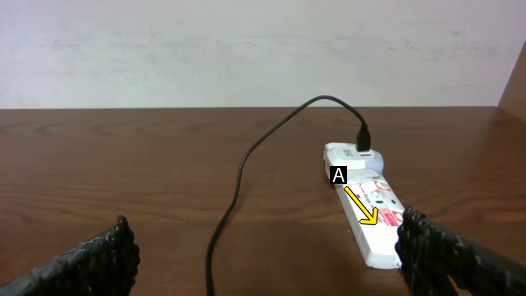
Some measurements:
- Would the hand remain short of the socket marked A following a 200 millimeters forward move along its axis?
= No
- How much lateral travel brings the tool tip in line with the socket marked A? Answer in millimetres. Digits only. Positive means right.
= 124
